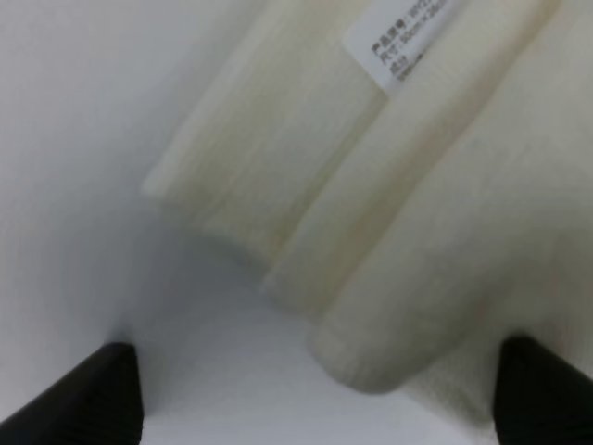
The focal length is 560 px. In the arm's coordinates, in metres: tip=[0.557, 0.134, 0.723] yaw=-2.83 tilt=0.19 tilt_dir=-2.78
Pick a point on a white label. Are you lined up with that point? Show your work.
White label: pixel (394, 32)
Spot straight below the gripper: (315, 356)
Offset right in the picture ≈ 0.018 m
Offset up in the picture ≈ 0.068 m
Picture right, in the arm's axes = (cos(yaw), sin(yaw)) = (cos(-2.83), sin(-2.83)) = (-0.952, -0.307)
Picture up, in the arm's axes = (-sin(yaw), cos(yaw)) = (0.307, -0.952)
Move = offset right * picture right + offset up * picture up = 0.018 * (-0.952, -0.307) + 0.068 * (0.307, -0.952) = (0.004, -0.070) m
New position = tip + move = (0.557, 0.134) + (0.004, -0.070) = (0.561, 0.064) m
Length of the move = sqrt(0.004^2 + (-0.070)^2) = 0.070 m
Lined up (within 0.02 m)? 0.070 >= 0.02, so no
